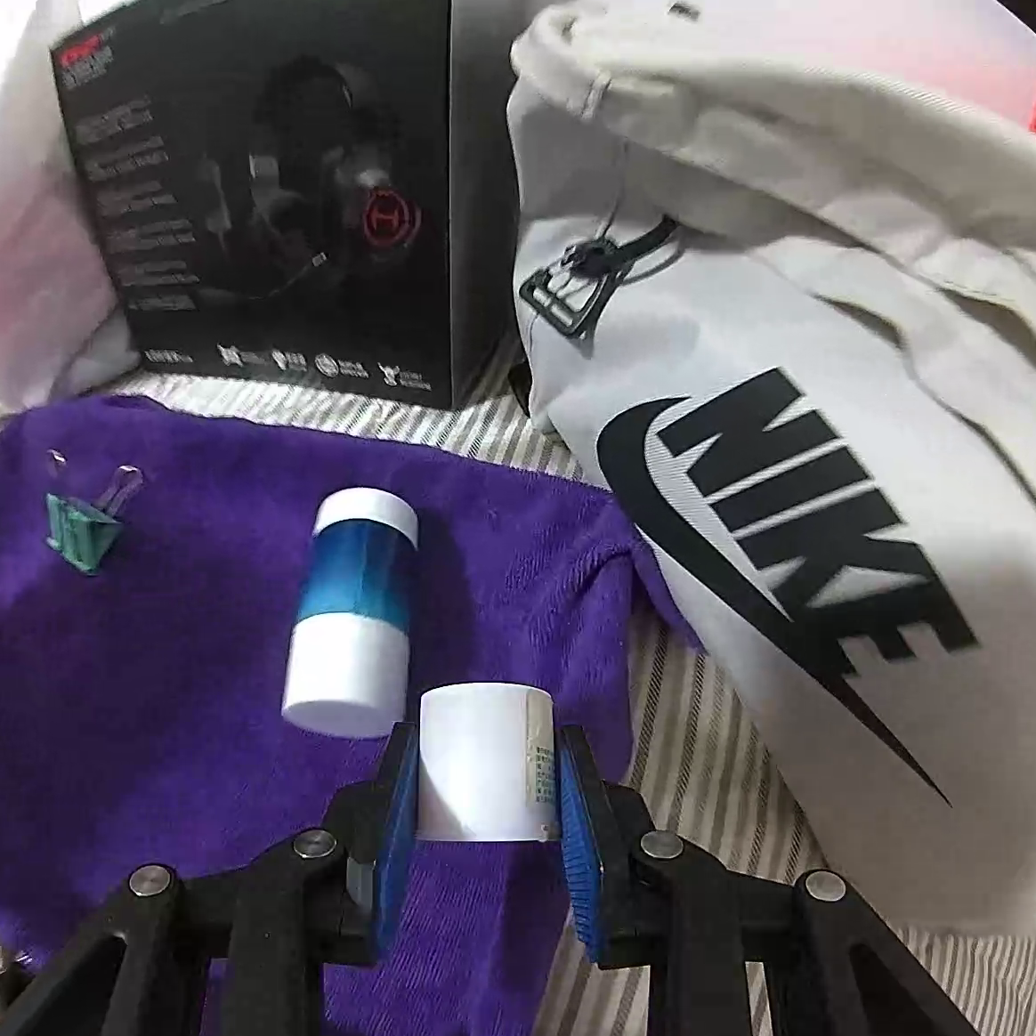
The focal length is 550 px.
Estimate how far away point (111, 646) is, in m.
0.18
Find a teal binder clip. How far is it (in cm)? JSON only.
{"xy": [82, 529], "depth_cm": 18.7}
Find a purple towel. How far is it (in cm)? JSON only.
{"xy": [139, 708], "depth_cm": 16.9}
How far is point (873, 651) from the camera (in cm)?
10.4
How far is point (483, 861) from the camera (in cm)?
14.9
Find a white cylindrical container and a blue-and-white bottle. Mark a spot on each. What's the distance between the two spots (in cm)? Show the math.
White cylindrical container: pixel (484, 760), depth ≈ 9.8 cm
Blue-and-white bottle: pixel (352, 609), depth ≈ 15.3 cm
Offset across the image ≈ 4.7 cm
Depth offset = 15.3 - 9.8 = 5.5 cm
Total distance = √(offset across the image² + depth offset²) = √(4.7² + 5.5²) = 7.2 cm
